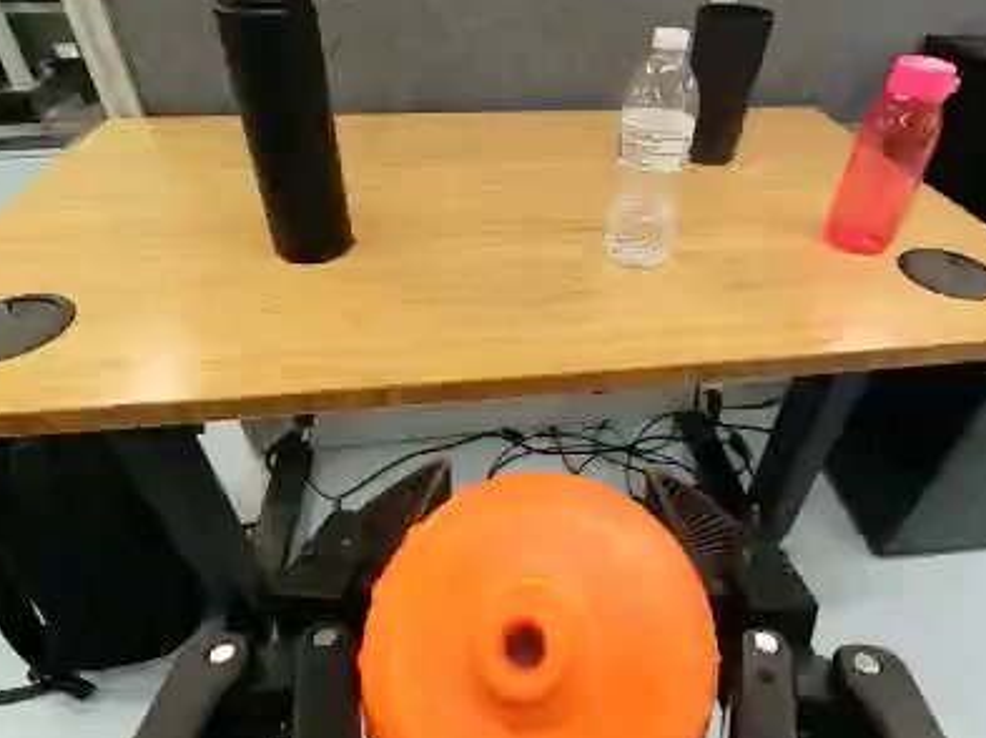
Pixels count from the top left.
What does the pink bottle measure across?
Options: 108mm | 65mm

65mm

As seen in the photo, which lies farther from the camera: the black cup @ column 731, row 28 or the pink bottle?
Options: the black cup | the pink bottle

the black cup

